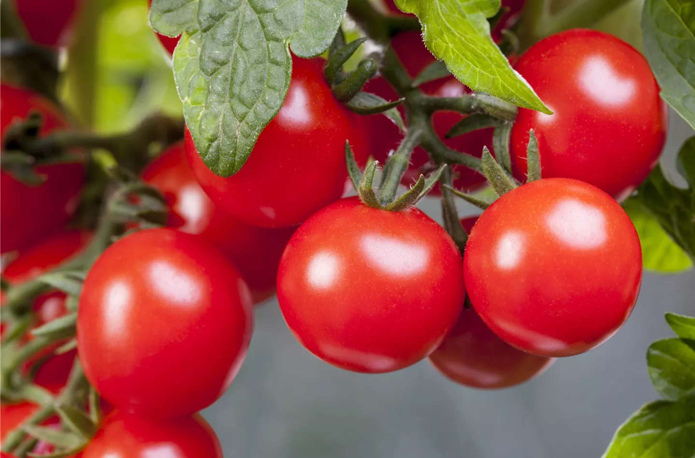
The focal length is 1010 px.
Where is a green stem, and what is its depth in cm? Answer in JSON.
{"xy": [398, 166], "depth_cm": 16.6}
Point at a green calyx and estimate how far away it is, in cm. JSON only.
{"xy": [380, 199], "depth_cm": 16.4}
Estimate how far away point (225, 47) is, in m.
0.160
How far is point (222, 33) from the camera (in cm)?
16.0
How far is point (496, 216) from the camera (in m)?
0.155
